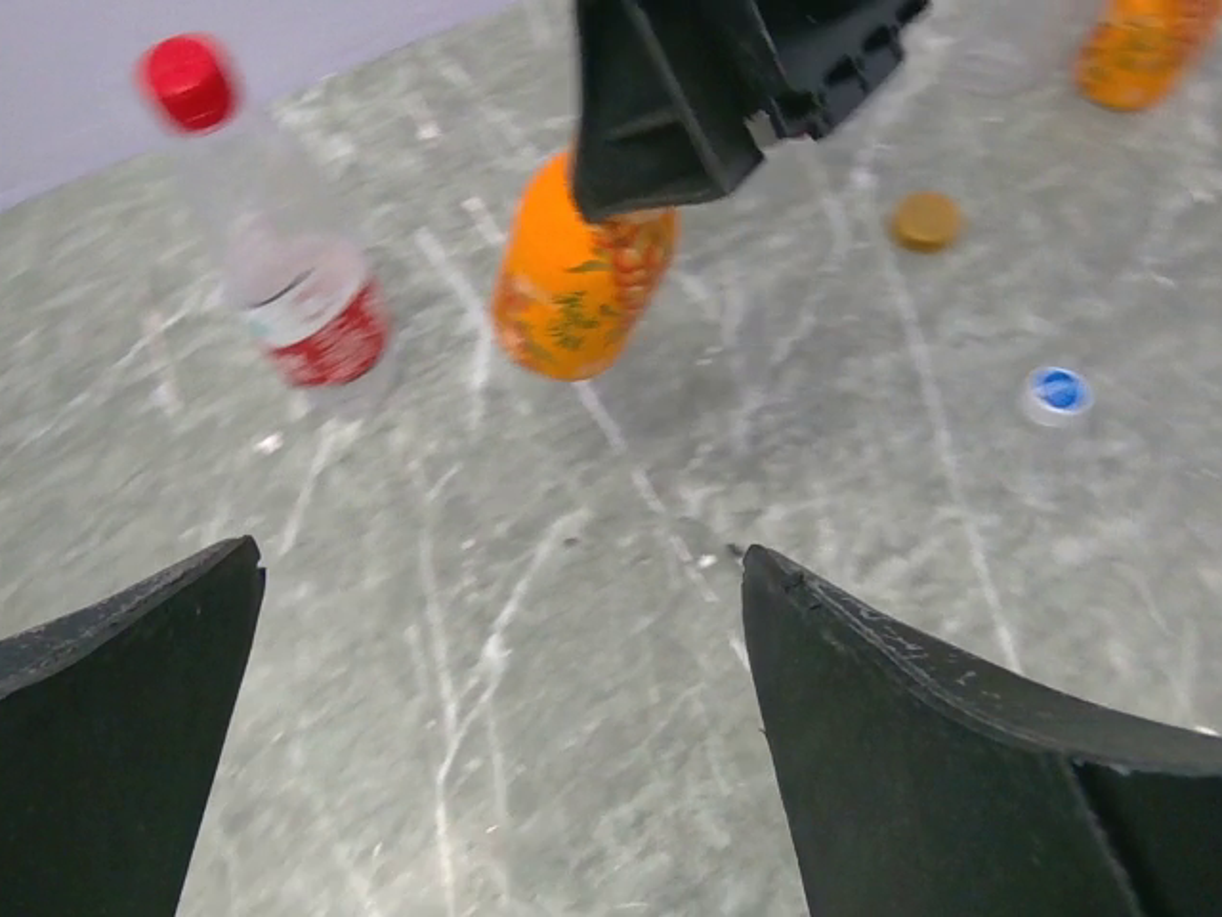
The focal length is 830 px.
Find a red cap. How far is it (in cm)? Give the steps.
Location: (186, 79)
Endpoints: (151, 104), (229, 65)
Span in pixels = sqrt((229 - 151)^2 + (104 - 65)^2) = 87 px
True span: about 3.1 cm
Depth = focal length * true span / span in pixels = 830 * 3.1 / 87 = 29.6 cm
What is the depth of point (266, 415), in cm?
49.3
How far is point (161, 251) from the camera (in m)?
0.551
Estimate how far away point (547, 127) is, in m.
0.572
